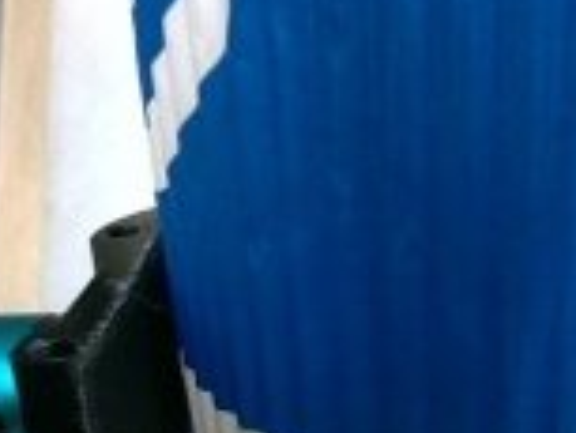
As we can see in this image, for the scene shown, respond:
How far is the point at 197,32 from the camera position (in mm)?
69

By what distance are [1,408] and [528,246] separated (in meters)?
0.056

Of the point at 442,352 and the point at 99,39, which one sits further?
the point at 99,39

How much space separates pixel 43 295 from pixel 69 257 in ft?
0.035

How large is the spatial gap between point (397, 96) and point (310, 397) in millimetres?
28

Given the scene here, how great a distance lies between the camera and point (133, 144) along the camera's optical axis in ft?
0.695

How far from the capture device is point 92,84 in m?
0.220

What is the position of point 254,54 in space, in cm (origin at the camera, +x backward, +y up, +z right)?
(-6.6, 1.2, -0.2)

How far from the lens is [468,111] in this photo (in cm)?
6.1

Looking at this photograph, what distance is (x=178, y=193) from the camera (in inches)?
3.07

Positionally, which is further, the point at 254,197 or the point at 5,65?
the point at 5,65

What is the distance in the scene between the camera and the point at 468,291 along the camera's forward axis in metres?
0.065

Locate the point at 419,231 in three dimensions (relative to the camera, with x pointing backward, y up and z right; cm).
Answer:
(-6.5, -0.1, 1.1)

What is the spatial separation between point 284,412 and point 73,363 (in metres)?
0.021

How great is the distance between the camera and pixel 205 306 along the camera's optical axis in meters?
0.080

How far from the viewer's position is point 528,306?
0.214ft

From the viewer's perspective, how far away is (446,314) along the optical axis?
2.62 inches

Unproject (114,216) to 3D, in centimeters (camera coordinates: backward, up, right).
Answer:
(-20.3, -0.1, -4.1)

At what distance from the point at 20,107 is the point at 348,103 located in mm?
170

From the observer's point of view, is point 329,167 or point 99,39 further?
point 99,39

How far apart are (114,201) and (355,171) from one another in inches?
5.81
